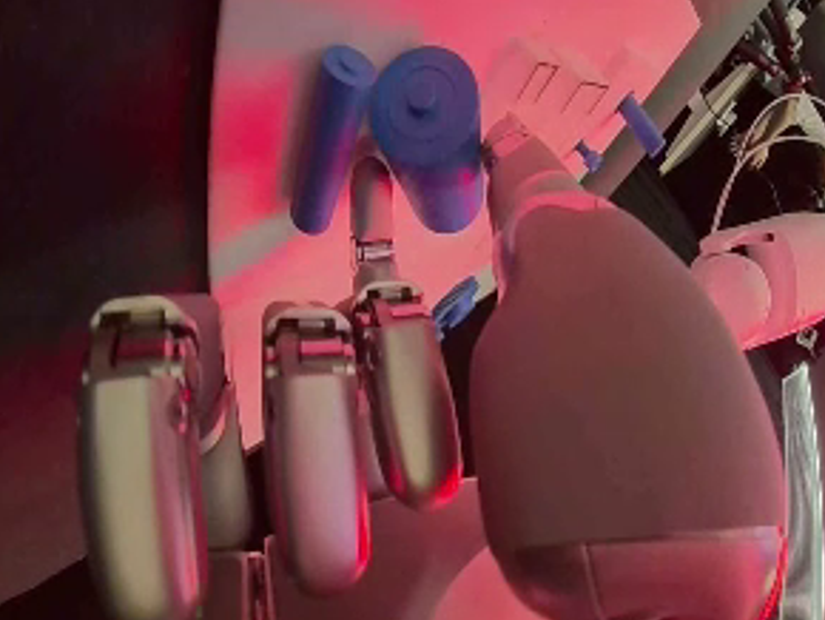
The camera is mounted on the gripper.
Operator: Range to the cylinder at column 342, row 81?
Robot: 0.085 m, roughly.
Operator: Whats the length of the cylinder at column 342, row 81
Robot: About 0.049 m, I think.
